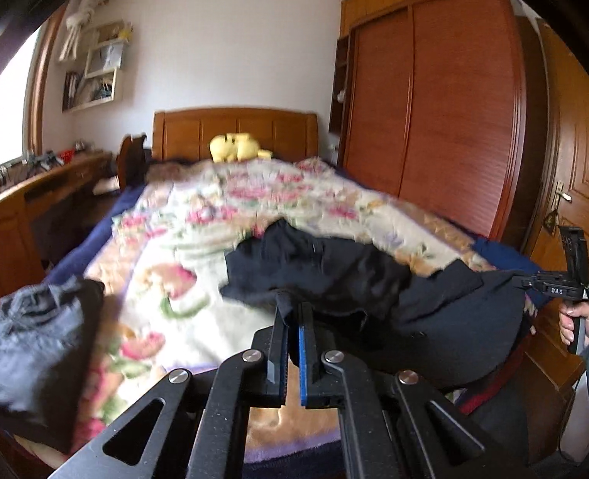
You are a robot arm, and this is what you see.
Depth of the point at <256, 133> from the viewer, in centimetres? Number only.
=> 175.7
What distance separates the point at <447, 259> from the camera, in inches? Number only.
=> 25.3
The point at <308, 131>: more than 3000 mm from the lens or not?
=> no
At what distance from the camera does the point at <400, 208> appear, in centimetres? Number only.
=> 91.7
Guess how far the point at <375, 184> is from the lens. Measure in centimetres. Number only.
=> 145.7
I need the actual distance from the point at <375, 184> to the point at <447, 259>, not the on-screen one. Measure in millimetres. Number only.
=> 917
